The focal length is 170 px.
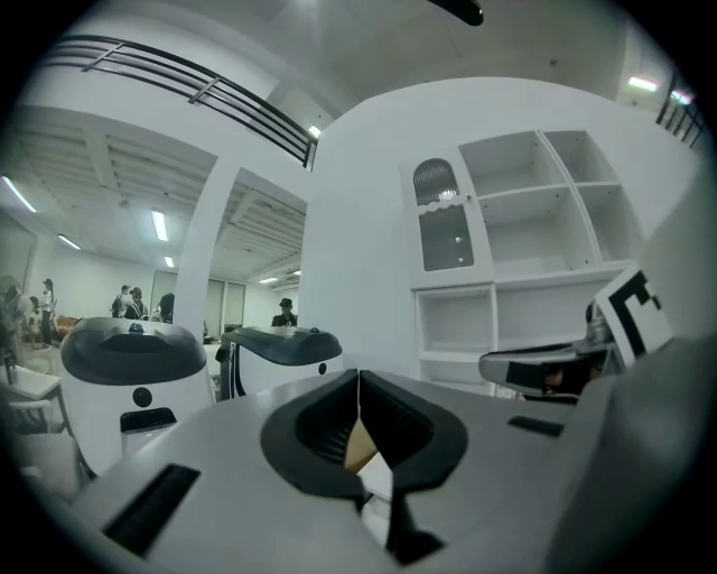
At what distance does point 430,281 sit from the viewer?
616mm

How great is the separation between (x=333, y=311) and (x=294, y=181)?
1532 mm

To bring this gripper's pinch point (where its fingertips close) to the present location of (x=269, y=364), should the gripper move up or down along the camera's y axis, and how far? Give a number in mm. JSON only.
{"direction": "down", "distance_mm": 269}

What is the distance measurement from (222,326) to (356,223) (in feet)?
20.575

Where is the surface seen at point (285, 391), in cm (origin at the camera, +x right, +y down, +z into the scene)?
(-3.6, 5.3, 7.3)

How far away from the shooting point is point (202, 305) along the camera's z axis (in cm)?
94.9

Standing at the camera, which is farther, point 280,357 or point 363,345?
point 363,345

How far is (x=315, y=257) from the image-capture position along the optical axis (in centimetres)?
154.8

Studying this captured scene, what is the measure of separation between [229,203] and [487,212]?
3018mm

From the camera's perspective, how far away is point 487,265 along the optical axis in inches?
19.78

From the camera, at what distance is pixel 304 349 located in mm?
707

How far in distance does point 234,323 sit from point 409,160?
22.375 ft

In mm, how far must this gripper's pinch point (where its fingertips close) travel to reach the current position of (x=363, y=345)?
1027

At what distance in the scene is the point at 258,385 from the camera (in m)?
0.595

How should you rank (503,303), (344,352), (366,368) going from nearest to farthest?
(503,303) → (366,368) → (344,352)

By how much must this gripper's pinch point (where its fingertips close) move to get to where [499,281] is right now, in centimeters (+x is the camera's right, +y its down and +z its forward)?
(47.4, -6.7, 37.1)

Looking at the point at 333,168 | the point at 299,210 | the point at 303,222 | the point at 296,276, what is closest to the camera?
the point at 333,168

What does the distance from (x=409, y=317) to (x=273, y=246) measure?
11.662 feet

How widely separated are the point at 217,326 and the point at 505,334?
24.031 feet

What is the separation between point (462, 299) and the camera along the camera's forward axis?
752 millimetres

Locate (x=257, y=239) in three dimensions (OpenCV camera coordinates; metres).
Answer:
(-2.072, -0.960, 3.125)

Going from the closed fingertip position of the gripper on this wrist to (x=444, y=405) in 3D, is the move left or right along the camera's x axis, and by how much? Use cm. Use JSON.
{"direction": "right", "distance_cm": 2.9}

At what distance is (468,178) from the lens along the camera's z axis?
0.565 metres

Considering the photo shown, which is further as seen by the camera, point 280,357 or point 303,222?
point 303,222

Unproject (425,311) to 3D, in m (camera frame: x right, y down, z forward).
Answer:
(0.295, 0.111, 0.711)

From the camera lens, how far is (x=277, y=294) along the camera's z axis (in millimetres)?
5717
